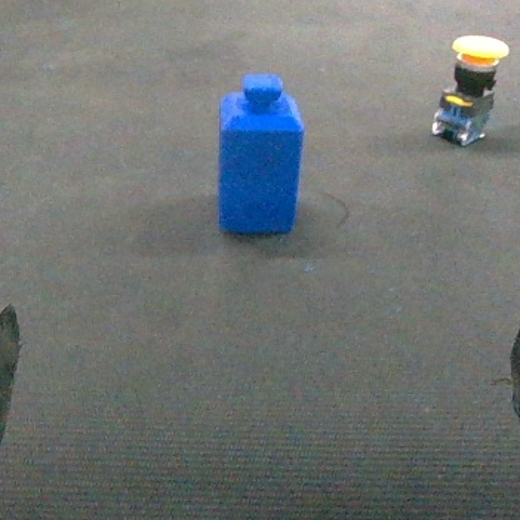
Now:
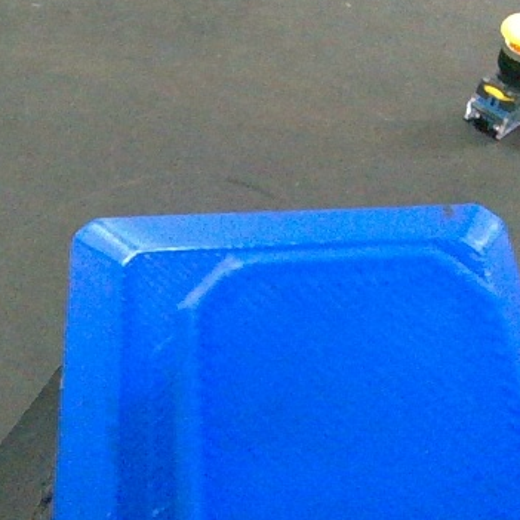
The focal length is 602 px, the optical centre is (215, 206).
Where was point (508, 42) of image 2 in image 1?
[461, 55]
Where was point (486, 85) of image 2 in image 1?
[447, 95]
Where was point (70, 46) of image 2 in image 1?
[81, 91]
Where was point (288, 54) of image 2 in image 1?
hidden
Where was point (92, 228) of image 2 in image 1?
moved
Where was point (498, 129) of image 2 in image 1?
[462, 137]
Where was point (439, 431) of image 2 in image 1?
out of view
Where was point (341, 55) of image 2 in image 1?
[320, 98]
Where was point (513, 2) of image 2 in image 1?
hidden
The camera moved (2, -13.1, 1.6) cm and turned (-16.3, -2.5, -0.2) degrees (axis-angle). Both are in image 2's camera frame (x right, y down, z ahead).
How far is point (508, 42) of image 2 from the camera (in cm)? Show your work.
In image 1: (461, 55)
Lens distortion: small
Without the rotation = (461, 55) rotated by (16.3, 2.5, 0.2) degrees = (527, -152)
Parallax in y = -152 - 42 = -194 px
Pixels from centre = -152 - 206 = -358 px
Depth = (focal length × move down - pixels from centre × move ahead) / parallax = (602 × (-13.1) - (-358) × 1.6) / (-194) = (-7886.2 - (-572.8)) / (-194) = -7313.4 / (-194) = 37.7 cm
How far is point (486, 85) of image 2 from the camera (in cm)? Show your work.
In image 1: (447, 95)
Lens distortion: small
Without the rotation = (447, 95) rotated by (16.3, 2.5, 0.2) degrees = (504, -101)
Parallax in y = -101 - 85 = -186 px
Pixels from centre = -101 - 206 = -307 px
Depth = (focal length × move down - pixels from centre × move ahead) / parallax = (602 × (-13.1) - (-307) × 1.6) / (-186) = (-7886.2 - (-491.2)) / (-186) = -7395 / (-186) = 39.8 cm
